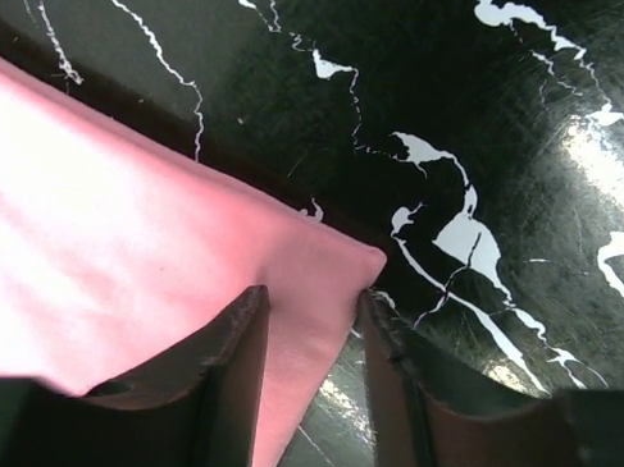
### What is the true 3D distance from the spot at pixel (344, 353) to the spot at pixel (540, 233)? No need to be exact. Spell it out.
three inches

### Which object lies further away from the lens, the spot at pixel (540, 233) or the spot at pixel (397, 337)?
the spot at pixel (540, 233)

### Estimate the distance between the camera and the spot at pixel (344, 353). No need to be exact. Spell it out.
six inches

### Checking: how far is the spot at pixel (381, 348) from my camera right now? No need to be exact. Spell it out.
four inches

